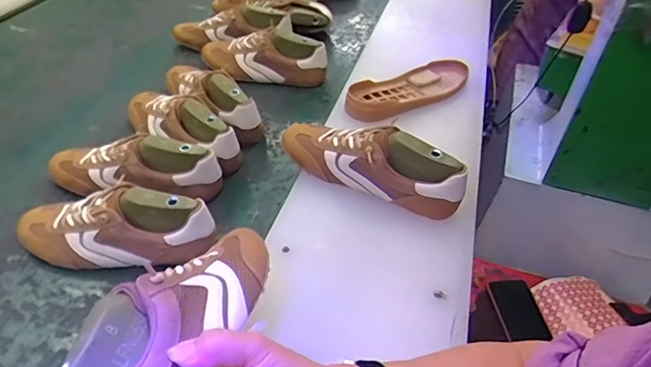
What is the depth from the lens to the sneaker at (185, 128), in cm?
75.0
